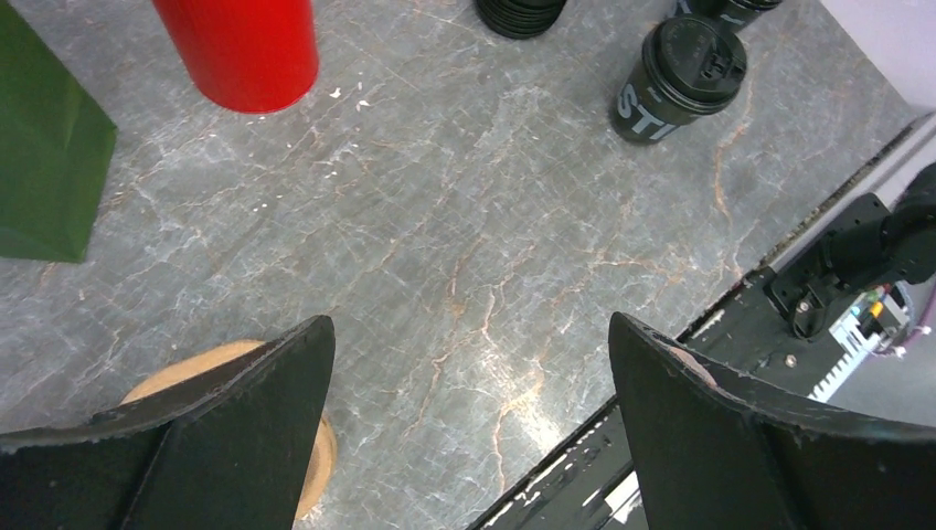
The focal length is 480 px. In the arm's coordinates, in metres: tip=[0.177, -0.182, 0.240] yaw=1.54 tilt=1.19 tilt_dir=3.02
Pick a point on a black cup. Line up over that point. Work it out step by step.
Black cup: at (687, 76)
Going straight down, the gripper lands at: (407, 377)
Offset right in the picture ≈ 0.203 m
Offset up in the picture ≈ 0.225 m
Picture right, in the arm's axes = (cos(yaw), sin(yaw)) = (cos(1.54), sin(1.54)) = (0.031, 1.000)
Picture up, in the arm's axes = (-sin(yaw), cos(yaw)) = (-1.000, 0.031)
Move = offset right × picture right + offset up × picture up = 0.203 × (0.031, 1.000) + 0.225 × (-1.000, 0.031) = (-0.219, 0.210) m
New position = tip + move = (0.177, -0.182) + (-0.219, 0.210) = (-0.042, 0.028) m
Distance to move = √((-0.219)² + 0.210²) = 0.303 m
Lined up to begin with (within 0.02 m)? 0.303 ≥ 0.02, so no
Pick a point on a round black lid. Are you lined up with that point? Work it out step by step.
Round black lid: at (700, 50)
Going straight down, the gripper lands at: (407, 377)
Offset right in the picture ≈ 0.220 m
Offset up in the picture ≈ 0.255 m
Picture right, in the arm's axes = (cos(yaw), sin(yaw)) = (cos(1.54), sin(1.54)) = (0.031, 1.000)
Picture up, in the arm's axes = (-sin(yaw), cos(yaw)) = (-1.000, 0.031)
Move = offset right × picture right + offset up × picture up = 0.220 × (0.031, 1.000) + 0.255 × (-1.000, 0.031) = (-0.248, 0.228) m
New position = tip + move = (0.177, -0.182) + (-0.248, 0.228) = (-0.071, 0.046) m
Distance to move = √((-0.248)² + 0.228²) = 0.337 m
Lined up (within 0.02 m)? 0.337 ≥ 0.02, so no
